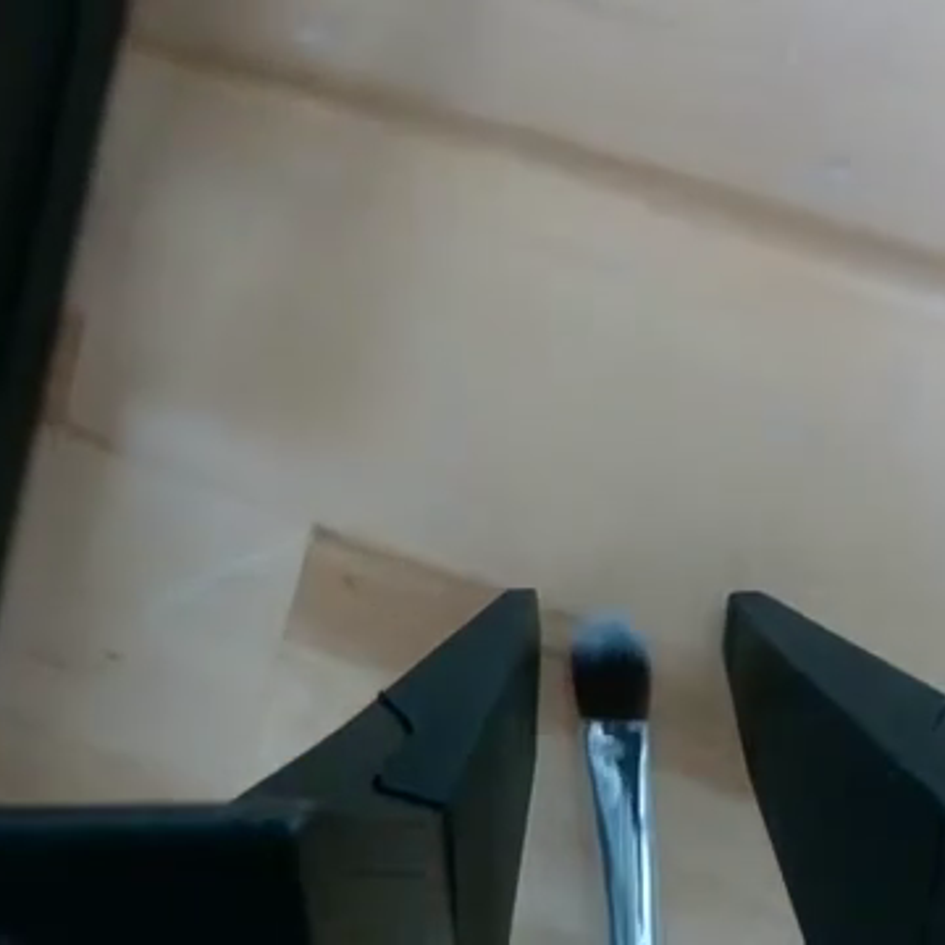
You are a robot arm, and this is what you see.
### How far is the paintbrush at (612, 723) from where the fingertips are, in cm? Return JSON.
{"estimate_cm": 1.3}

